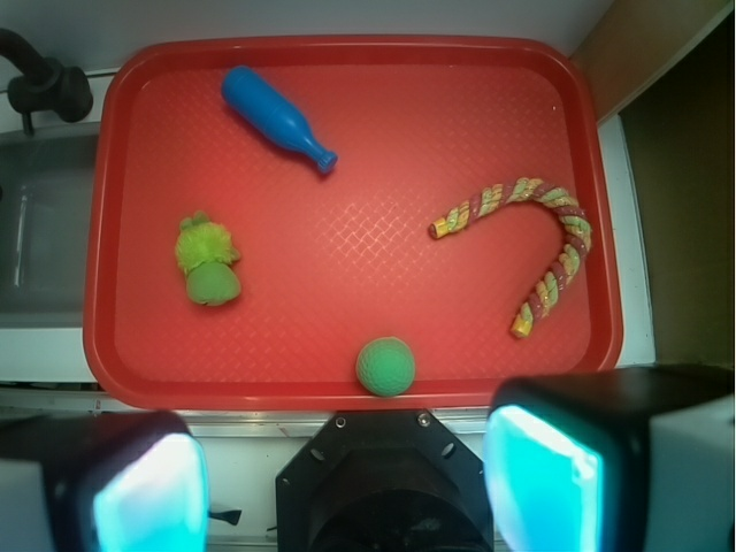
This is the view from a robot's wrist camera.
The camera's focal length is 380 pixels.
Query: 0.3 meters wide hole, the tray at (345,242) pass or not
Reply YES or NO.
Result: NO.
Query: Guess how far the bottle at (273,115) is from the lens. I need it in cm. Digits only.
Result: 28.1
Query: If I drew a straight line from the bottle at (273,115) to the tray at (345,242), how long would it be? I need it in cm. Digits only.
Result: 10.9
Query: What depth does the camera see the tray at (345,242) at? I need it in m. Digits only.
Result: 0.290
